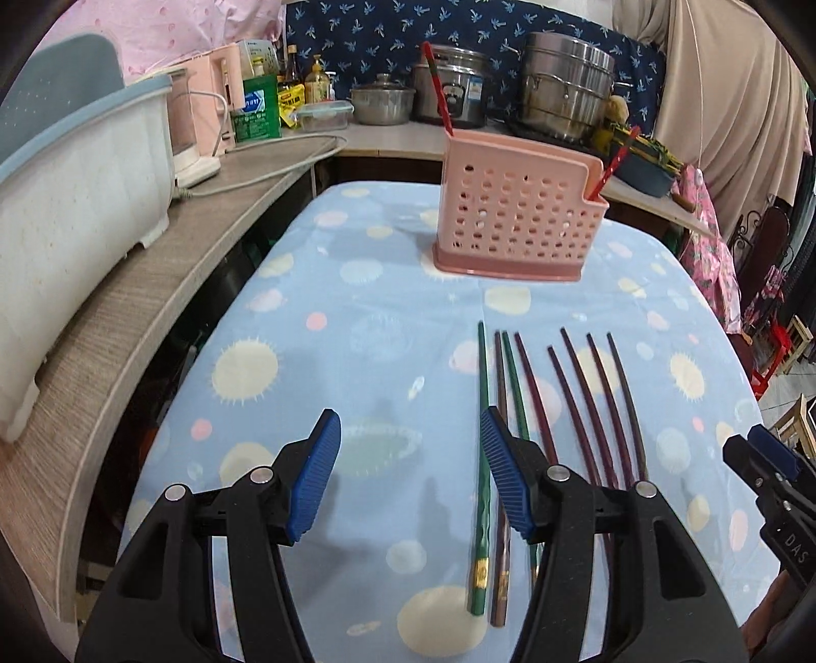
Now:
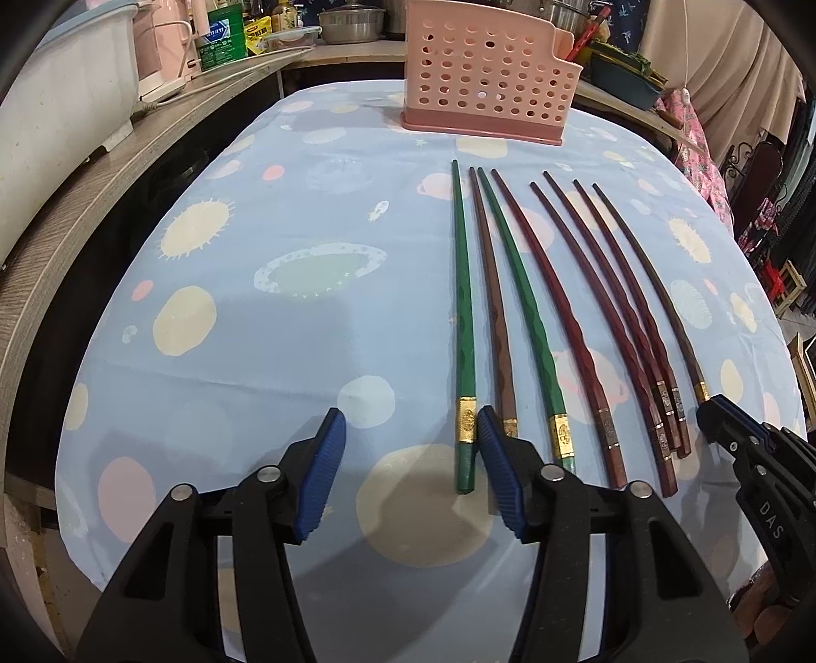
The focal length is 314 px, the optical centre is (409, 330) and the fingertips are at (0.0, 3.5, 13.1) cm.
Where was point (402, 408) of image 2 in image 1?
[432, 564]
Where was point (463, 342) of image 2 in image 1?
[482, 520]
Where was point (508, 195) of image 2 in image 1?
[526, 365]
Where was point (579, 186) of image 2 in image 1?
[591, 341]
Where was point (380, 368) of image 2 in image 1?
[417, 535]
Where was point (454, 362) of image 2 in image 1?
[474, 534]
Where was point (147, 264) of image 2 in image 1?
[200, 401]
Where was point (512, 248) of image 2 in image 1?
[524, 428]
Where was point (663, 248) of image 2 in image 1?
[659, 396]
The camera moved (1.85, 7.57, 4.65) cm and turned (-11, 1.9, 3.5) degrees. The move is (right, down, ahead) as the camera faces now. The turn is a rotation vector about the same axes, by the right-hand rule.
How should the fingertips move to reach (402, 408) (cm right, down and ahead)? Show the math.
In image 1: (432, 564)
Lens distortion: too large to triangulate
Depth by eye: about 12.9 cm
Right of the camera = (x - centre x) * depth / focal length = (402 - 409) * 12.9 / 314 = -0.3 cm
Down from the camera = (y - centre y) * depth / focal length = (408 - 330) * 12.9 / 314 = 3.2 cm
Offset = (right, down, depth) - fingertips = (-0.3, 3.2, 12.9) - (0.0, 3.5, 13.1) = (-0.3, -0.3, -0.2) cm
If I closed now, would that point be between the fingertips? yes
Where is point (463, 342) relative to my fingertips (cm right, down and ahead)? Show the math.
In image 1: (482, 520)
Lens distortion: too large to triangulate
Depth by eye: about 14.4 cm
Right of the camera = (x - centre x) * depth / focal length = (463 - 409) * 14.4 / 314 = 2.5 cm
Down from the camera = (y - centre y) * depth / focal length = (342 - 330) * 14.4 / 314 = 0.6 cm
Offset = (right, down, depth) - fingertips = (2.5, 0.6, 14.4) - (0.0, 3.5, 13.1) = (2.5, -2.9, 1.3) cm
If I closed now, would that point be between the fingertips? no
